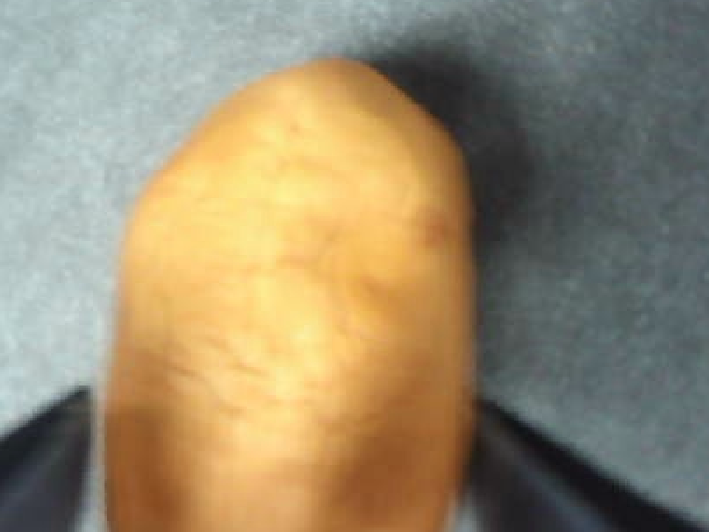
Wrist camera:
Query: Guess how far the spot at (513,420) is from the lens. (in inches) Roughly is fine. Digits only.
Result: 5
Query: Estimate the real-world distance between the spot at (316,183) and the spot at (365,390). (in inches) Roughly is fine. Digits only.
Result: 1
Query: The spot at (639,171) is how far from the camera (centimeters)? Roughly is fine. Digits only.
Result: 15
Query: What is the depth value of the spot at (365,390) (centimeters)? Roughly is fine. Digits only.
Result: 10
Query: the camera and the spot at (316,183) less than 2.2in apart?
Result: nope
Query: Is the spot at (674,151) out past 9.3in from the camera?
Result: nope
